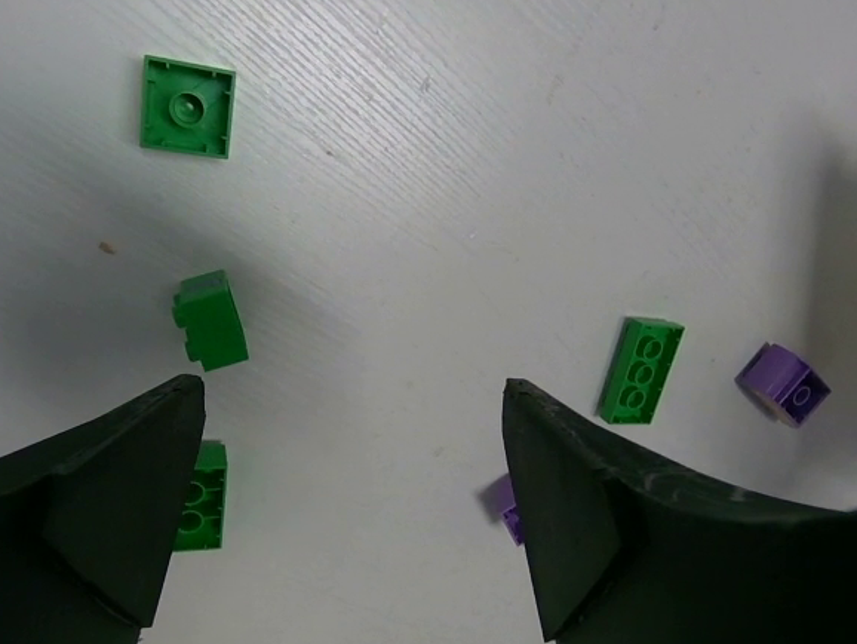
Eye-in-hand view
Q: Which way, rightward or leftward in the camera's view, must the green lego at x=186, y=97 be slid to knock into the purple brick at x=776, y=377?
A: rightward
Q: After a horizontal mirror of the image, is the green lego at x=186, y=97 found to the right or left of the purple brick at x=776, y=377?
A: right
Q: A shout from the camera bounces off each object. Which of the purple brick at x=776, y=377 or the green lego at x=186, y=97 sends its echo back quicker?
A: the green lego
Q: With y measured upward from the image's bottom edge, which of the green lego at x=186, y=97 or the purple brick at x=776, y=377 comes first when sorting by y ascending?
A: the purple brick
